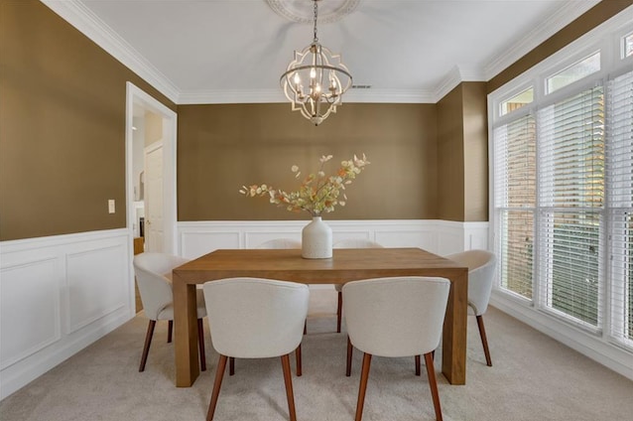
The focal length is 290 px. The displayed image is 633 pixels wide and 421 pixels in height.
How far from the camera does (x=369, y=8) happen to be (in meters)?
2.28

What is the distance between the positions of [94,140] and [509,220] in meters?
4.15

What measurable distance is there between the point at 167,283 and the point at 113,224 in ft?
4.30

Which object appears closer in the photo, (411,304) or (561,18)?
(411,304)

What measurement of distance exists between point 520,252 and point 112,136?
13.8ft

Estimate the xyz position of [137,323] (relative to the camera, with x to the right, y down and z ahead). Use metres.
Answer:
(-1.77, 1.12, 2.87)

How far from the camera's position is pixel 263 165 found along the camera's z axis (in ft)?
13.4

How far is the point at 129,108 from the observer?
2.98m

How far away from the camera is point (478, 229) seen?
340cm

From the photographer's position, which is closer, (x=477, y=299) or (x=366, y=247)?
(x=477, y=299)

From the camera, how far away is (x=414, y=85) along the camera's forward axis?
12.6 feet

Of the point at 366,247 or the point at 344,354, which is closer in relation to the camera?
the point at 344,354

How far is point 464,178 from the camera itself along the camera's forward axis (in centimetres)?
341

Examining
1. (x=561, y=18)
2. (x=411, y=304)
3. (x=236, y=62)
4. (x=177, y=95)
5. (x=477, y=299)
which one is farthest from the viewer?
(x=177, y=95)

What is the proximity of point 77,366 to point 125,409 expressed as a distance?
2.55 feet

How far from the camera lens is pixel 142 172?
5559 mm

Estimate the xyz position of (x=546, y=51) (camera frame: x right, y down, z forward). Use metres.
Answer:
(2.06, -1.43, 2.60)

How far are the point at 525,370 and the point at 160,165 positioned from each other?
198 inches

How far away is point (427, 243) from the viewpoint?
4.12m

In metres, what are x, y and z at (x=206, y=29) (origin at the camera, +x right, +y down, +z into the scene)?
(-0.96, -1.58, 2.54)

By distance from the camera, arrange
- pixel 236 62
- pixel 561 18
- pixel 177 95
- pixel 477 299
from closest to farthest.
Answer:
pixel 477 299
pixel 561 18
pixel 236 62
pixel 177 95

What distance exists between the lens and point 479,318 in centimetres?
206

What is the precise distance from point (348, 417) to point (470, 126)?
3242 millimetres
